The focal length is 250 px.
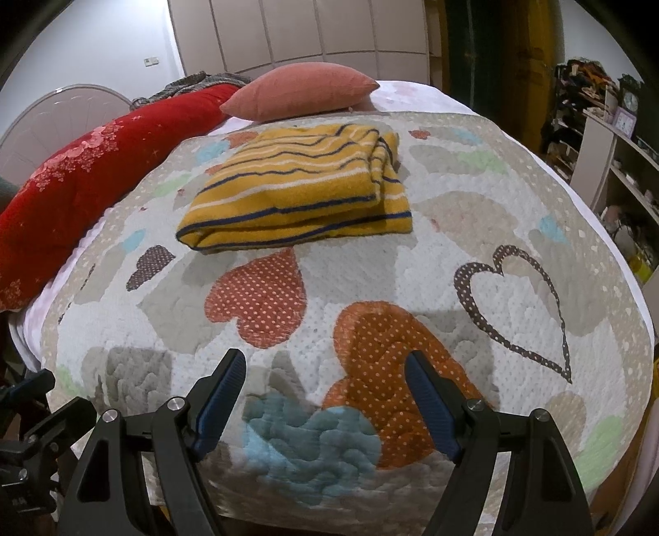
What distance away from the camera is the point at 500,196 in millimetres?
246

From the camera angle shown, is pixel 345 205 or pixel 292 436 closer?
pixel 292 436

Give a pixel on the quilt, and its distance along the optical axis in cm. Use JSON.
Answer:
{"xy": [412, 264], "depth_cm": 19.9}

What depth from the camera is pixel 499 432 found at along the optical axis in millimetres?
54

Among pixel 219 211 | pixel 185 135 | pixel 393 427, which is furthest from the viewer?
pixel 185 135

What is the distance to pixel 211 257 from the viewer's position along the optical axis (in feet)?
0.786

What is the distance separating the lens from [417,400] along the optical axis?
0.097 meters

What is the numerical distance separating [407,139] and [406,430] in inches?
17.37

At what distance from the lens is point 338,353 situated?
0.157 m

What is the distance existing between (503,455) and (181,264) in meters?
0.326

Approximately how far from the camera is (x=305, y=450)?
13.2 cm

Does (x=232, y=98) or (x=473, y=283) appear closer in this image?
(x=473, y=283)

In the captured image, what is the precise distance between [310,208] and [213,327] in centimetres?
11.7

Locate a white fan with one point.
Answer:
(54,120)

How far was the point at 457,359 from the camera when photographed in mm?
144

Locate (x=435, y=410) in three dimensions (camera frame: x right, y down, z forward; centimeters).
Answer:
(4.1, 4.7, 7.9)

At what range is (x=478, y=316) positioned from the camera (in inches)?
6.21

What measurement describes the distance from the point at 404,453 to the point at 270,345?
0.113 meters

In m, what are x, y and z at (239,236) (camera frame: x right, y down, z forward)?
(-0.079, -0.043, 0.222)
